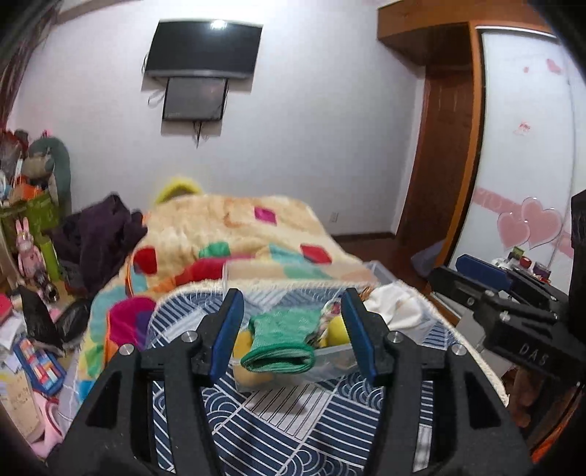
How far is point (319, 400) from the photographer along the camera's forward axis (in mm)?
203

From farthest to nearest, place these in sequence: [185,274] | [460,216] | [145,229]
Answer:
[460,216] > [145,229] > [185,274]

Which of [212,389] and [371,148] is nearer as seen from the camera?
[212,389]

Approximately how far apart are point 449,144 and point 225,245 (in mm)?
2120

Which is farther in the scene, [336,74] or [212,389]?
[336,74]

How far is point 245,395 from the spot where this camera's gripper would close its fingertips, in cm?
16.0

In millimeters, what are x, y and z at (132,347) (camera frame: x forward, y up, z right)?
(64, -44, -63)

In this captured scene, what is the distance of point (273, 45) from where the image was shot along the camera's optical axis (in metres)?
1.169

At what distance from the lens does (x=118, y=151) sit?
107.5cm

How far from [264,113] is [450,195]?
1.718 metres

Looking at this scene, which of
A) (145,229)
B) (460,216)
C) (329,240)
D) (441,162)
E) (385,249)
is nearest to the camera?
(145,229)

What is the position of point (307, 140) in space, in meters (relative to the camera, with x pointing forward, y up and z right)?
(1.609, 0.741, 0.107)

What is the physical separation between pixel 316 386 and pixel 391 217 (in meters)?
2.438

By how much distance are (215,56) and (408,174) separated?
2.110m

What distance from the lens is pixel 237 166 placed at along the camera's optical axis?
1493mm

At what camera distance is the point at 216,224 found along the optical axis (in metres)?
0.724

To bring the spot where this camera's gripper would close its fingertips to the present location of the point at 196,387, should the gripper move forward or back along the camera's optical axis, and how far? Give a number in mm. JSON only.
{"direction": "back", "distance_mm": 75}

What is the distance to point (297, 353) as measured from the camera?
15.7cm

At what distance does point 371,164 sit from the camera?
1.950 m

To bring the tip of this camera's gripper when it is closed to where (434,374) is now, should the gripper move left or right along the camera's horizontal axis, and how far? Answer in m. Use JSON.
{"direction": "right", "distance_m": 0.055}

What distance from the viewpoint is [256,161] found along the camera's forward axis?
1532 mm

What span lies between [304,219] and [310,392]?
2.463 ft

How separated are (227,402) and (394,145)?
7.716 feet

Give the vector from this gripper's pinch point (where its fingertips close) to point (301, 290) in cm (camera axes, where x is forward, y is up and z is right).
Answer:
(26.4, -6.0, 1.5)

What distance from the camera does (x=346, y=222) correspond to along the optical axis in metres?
2.123

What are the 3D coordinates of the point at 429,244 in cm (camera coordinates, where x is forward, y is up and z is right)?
(193.8, -7.5, 134.1)

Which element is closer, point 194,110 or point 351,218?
point 194,110
